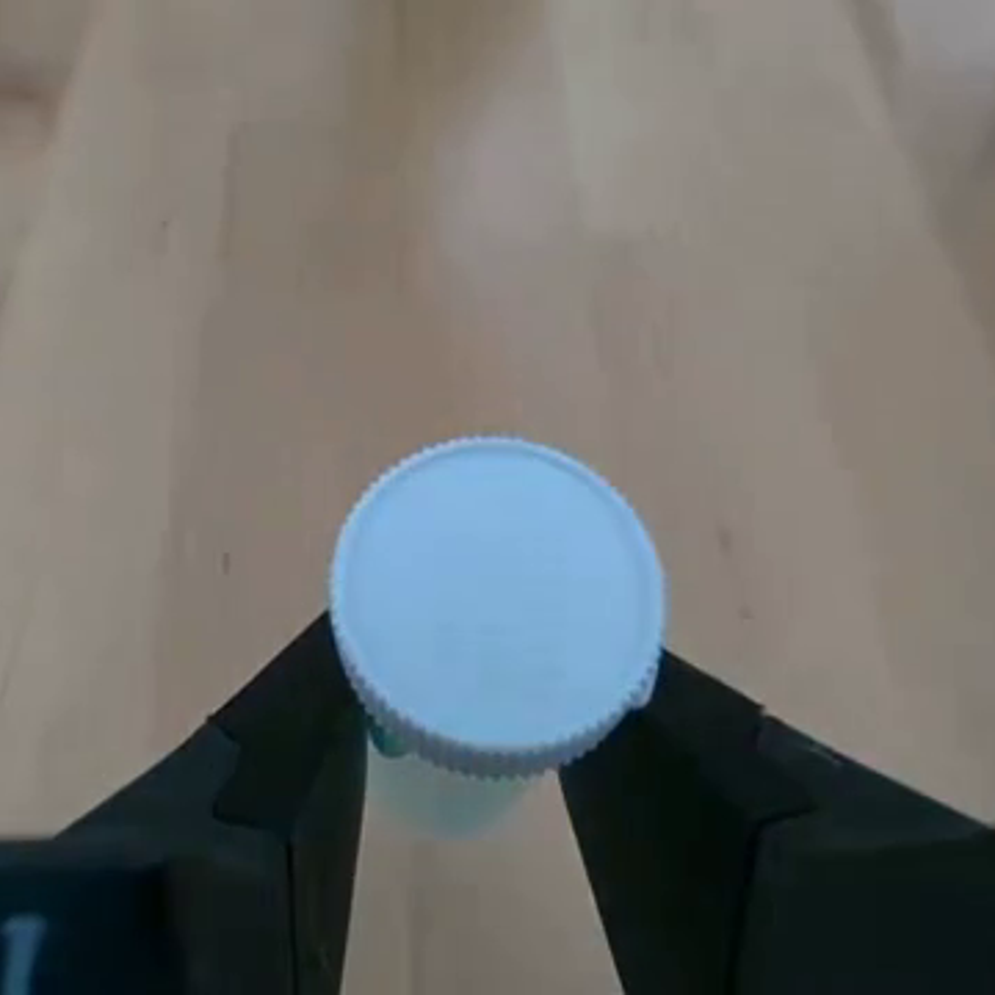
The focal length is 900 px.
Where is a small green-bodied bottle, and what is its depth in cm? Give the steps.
Pixel: (498, 609)
Edge pixels: (463, 441), (536, 776)
Apparent size = √((536 − 463)² + (776 − 441)²) = 343 px
Real size ≈ 2.8 cm
Depth = focal length × real size / apparent size = 900 × 2.8 / 343 = 7.3 cm
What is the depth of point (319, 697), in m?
0.077
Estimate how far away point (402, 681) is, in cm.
6.7
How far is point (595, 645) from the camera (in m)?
0.069
